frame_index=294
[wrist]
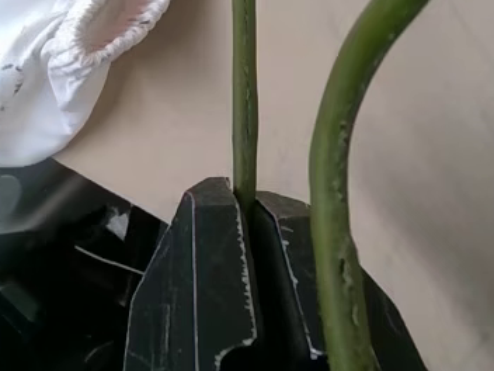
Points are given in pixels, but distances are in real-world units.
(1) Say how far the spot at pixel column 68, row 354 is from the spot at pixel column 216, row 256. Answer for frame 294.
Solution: About 32.7 cm, straight-line.
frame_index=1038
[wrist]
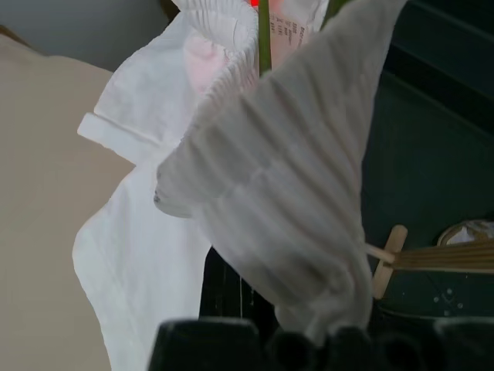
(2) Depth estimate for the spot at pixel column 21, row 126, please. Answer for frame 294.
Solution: Estimated at 20.2 cm.
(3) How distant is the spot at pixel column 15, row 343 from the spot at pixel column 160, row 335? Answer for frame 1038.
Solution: Straight line: 37.2 cm.
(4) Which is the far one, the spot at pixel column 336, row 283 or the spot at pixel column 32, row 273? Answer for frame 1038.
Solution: The spot at pixel column 32, row 273 is the more distant one.
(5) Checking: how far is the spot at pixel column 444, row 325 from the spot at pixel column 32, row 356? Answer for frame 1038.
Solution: Roughly 38.8 cm.
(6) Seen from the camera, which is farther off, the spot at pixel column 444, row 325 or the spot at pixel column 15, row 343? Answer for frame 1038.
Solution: The spot at pixel column 15, row 343.
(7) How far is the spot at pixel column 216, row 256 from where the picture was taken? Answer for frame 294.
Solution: Looks like 6.6 cm.
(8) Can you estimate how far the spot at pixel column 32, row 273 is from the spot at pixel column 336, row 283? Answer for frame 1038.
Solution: Roughly 37.1 cm in a straight line.
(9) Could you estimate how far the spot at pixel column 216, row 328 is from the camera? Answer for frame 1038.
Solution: 5.3 cm.
